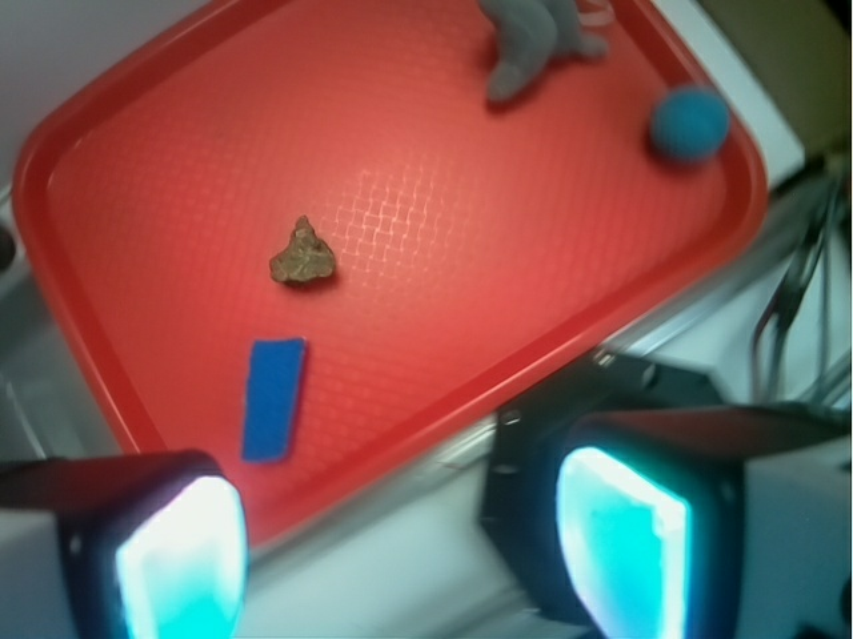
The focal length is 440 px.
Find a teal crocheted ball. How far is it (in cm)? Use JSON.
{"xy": [691, 121], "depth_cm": 23.2}
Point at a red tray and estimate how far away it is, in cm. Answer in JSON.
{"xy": [161, 80], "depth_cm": 27.6}
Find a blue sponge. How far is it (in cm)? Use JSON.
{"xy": [273, 398], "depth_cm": 25.2}
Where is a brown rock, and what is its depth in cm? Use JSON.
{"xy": [305, 257], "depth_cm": 23.7}
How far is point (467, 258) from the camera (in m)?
0.256
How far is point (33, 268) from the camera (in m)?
0.270
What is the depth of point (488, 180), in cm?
25.7
